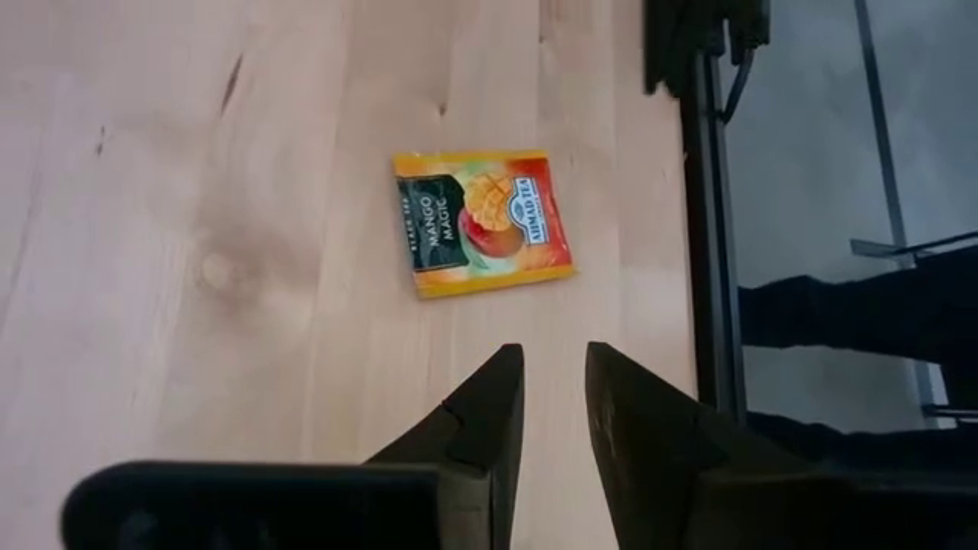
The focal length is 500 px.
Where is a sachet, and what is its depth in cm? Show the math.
Location: (482, 219)
Endpoints: (472, 153), (495, 289)
Size in the image = √((495 - 472)² + (289 - 153)²) = 138 px
Physical size ≈ 6.5 cm
Depth = focal length × physical size / size in the image = 500 × 6.5 / 138 = 23.6 cm
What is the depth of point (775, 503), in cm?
3.6
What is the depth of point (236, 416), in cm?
17.5
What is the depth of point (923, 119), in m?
1.945
